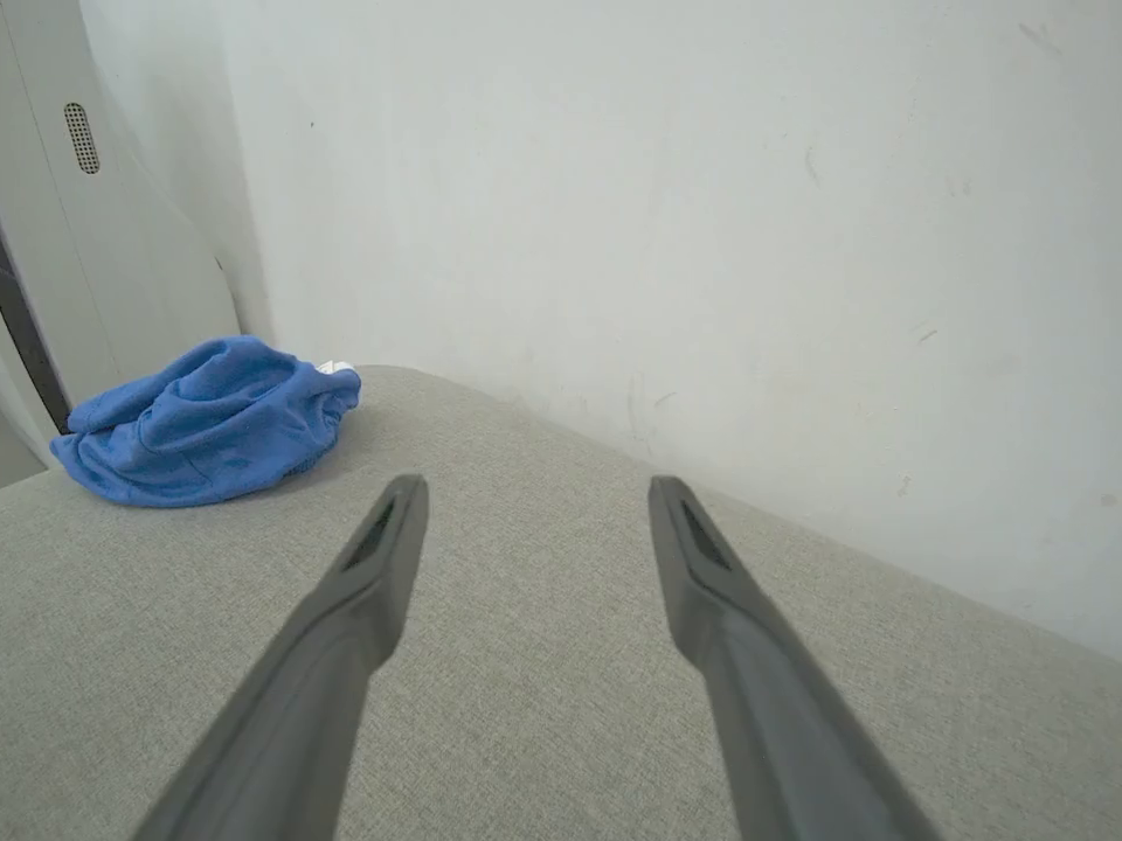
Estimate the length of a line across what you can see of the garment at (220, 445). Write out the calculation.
True size ~ 9.6 cm
Endpoints: (178, 359), (244, 494)
Size in pixels = sqrt((244 - 178)**2 + (494 - 359)**2) = 150 px
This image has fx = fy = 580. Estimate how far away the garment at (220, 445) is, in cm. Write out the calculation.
Distance from the camera = focal length * true size / size in pixels = 580 * 9.6 / 150 = 37.1 cm
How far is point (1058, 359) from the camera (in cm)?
37.9
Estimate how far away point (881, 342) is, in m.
0.44
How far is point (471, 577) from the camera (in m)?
0.32
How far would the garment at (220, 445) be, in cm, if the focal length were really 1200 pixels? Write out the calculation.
Distance from the camera = focal length * true size / size in pixels = 1200 * 9.6 / 150 = 76.8 cm
